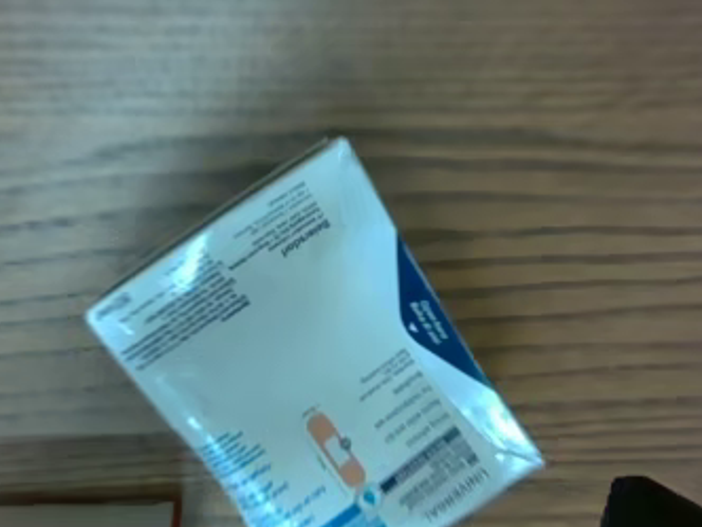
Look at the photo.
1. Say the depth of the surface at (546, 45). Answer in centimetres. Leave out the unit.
21.2
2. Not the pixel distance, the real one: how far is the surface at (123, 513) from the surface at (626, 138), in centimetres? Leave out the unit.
19.7
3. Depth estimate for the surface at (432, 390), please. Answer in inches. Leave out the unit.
7.3
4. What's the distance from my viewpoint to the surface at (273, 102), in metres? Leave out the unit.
0.201
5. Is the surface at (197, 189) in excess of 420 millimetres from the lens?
Nope.
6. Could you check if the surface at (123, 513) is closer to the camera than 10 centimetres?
Nope.
